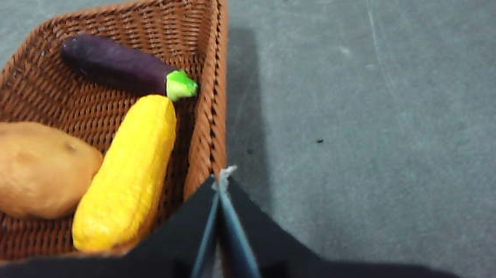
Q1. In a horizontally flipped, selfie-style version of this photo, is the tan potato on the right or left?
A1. Right.

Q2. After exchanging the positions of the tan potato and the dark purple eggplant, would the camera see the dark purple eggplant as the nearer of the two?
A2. Yes.

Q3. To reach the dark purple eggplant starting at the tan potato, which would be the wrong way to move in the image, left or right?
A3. Left.

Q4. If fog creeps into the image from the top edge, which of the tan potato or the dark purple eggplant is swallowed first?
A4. The dark purple eggplant.

